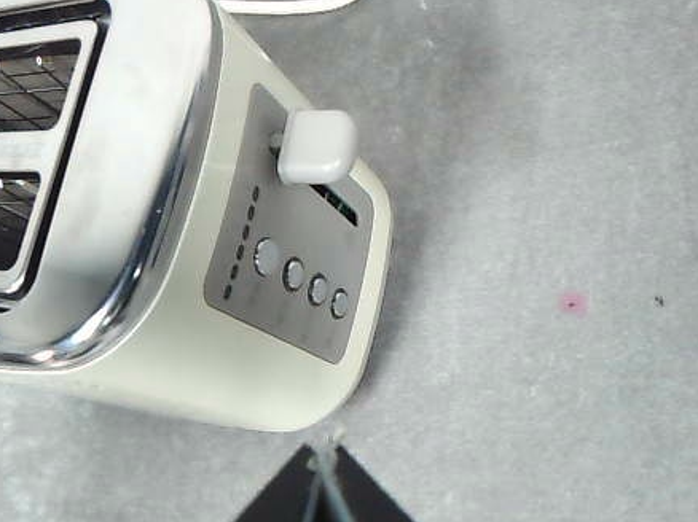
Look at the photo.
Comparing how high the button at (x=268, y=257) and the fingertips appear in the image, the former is higher.
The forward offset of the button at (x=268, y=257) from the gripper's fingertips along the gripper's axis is 14.8 centimetres.
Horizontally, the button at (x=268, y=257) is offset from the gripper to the left.
